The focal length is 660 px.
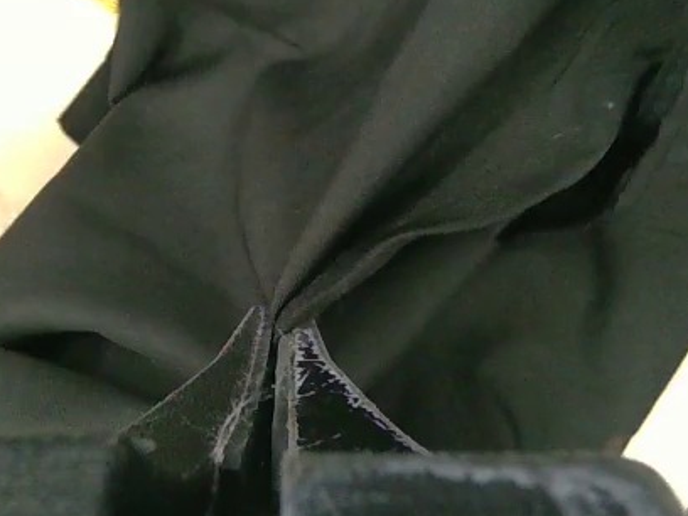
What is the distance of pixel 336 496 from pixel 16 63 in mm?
427

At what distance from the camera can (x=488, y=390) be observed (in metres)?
0.323

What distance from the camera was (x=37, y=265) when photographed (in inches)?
8.26

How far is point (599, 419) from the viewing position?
0.320 metres

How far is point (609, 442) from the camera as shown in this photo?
0.320 meters

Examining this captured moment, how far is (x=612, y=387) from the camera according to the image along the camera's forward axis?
1.054 ft

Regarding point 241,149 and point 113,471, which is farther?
point 241,149

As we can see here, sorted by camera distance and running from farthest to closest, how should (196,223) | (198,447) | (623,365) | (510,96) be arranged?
(623,365) > (196,223) > (510,96) > (198,447)

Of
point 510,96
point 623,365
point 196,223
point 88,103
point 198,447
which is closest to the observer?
point 198,447

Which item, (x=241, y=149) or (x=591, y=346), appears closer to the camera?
(x=241, y=149)

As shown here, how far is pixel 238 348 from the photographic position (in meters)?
0.116

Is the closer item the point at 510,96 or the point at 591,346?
the point at 510,96

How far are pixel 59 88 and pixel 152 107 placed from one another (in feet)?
0.556

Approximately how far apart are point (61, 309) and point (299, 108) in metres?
0.113

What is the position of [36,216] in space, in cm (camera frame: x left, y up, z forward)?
(10.7, 1.4, 22.3)

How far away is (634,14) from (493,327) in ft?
0.522

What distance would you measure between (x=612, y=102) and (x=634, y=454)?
0.223m

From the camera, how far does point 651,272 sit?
0.320m

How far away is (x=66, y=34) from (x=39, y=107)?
0.047 metres

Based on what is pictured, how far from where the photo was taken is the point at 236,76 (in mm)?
253

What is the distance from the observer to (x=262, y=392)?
0.314 feet

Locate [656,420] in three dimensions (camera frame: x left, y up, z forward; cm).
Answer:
(-16.9, -8.8, 36.7)

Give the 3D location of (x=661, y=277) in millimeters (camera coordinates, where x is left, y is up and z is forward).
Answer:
(-152, -9, 320)
